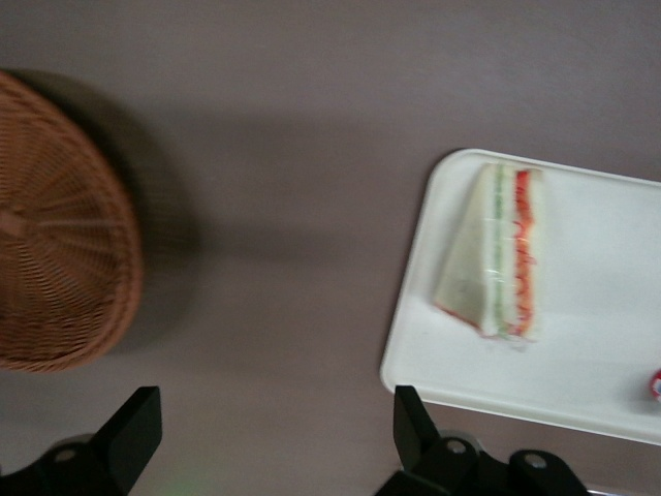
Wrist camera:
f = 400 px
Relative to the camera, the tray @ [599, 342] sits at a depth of 15 inches.
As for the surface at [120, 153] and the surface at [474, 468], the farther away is the surface at [120, 153].
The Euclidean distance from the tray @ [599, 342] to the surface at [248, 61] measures 16 inches.
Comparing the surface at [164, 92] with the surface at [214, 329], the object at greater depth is the surface at [214, 329].
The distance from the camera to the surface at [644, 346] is 15 inches.
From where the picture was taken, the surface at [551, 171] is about 13 inches away.
